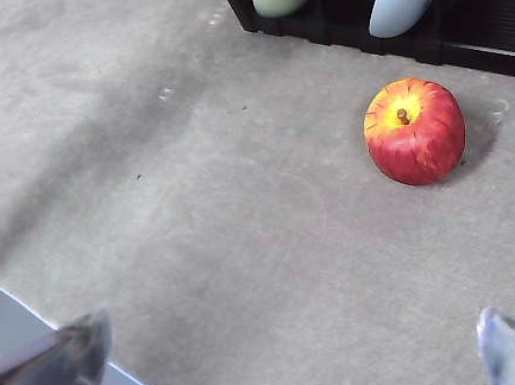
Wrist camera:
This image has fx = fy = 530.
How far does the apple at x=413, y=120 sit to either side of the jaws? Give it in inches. 3.1 in right
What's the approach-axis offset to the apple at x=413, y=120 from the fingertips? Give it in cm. About 24.7 cm
